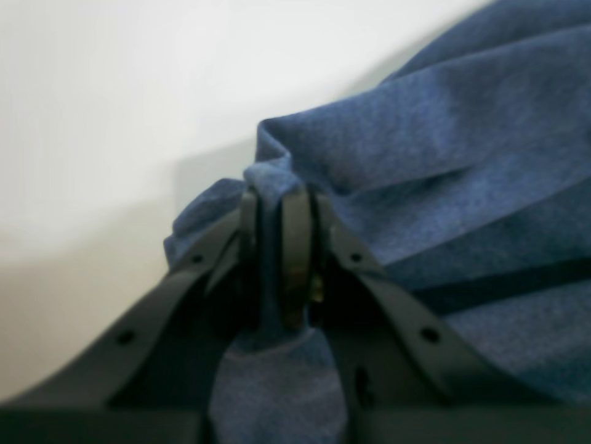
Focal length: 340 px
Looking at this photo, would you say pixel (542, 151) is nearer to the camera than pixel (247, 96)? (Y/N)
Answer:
Y
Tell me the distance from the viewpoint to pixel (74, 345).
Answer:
232 millimeters
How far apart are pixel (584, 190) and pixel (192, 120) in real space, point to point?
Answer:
197 millimeters
